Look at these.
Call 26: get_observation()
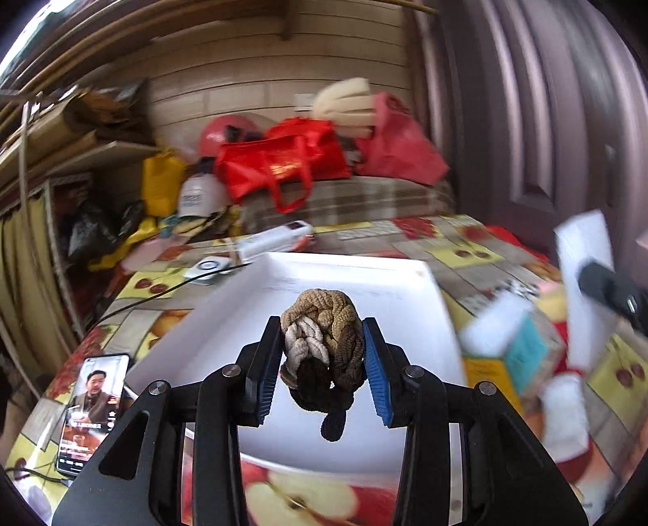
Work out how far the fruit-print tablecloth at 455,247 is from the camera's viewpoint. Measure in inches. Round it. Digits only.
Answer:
20
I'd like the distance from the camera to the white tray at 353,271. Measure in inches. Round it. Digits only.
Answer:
15
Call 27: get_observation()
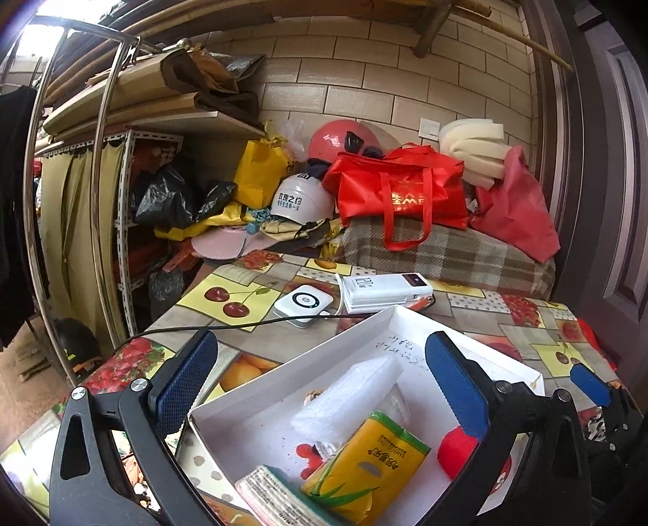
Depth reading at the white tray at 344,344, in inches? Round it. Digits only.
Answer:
11
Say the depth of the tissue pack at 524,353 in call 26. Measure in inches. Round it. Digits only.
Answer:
6
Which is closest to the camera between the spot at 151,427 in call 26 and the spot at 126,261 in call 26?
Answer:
spot at 151,427 in call 26
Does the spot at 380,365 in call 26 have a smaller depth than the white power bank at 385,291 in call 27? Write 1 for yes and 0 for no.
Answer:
1
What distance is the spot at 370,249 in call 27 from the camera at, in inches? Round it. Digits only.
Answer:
27
